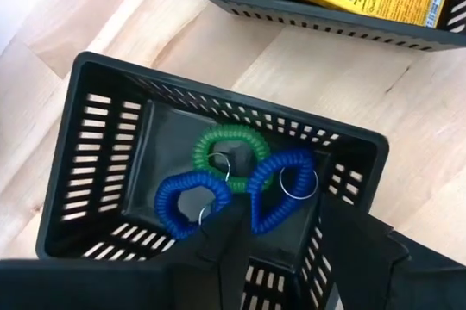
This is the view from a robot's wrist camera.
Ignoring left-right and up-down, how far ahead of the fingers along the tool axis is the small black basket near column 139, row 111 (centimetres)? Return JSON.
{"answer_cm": 8.4}

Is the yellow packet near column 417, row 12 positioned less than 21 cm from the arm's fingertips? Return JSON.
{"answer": true}

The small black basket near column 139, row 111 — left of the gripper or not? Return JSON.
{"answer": true}

